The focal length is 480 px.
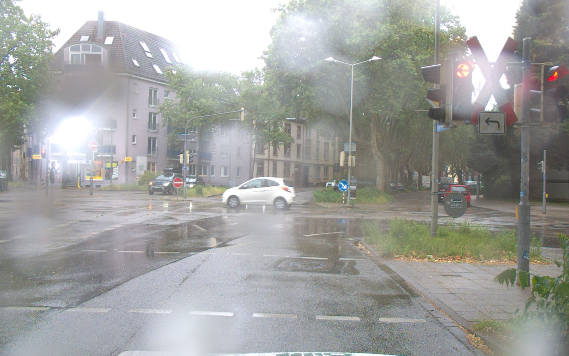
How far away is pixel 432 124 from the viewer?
731 centimetres

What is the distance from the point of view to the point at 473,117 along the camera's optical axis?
684cm

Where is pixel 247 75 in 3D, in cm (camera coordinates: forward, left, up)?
(6370, 550, 1261)

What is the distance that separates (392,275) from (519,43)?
3840 mm

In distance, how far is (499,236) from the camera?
10.1 m

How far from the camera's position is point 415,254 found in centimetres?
930

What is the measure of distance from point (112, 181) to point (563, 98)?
4328 centimetres

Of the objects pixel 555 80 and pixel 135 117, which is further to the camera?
pixel 135 117

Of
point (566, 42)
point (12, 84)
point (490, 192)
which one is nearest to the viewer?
point (566, 42)

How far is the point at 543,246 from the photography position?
9.54 m

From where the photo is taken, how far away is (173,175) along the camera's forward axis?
97.7ft

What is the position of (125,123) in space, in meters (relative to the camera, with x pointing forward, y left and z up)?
(52.69, 18.01, 5.37)

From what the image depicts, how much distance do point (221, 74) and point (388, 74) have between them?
87.3ft

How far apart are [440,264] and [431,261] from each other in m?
0.41

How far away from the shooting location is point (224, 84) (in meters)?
54.8

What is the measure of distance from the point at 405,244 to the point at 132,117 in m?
48.5

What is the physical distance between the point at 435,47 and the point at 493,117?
4.27ft

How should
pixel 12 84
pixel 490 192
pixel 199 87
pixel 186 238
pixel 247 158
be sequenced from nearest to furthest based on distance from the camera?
pixel 186 238 → pixel 12 84 → pixel 490 192 → pixel 199 87 → pixel 247 158

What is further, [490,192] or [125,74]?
[125,74]

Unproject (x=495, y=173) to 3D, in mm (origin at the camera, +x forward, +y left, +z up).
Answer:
(41241, -17732, 106)

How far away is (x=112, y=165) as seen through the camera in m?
52.8

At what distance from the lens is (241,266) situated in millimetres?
7922

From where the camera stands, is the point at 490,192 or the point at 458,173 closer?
the point at 458,173
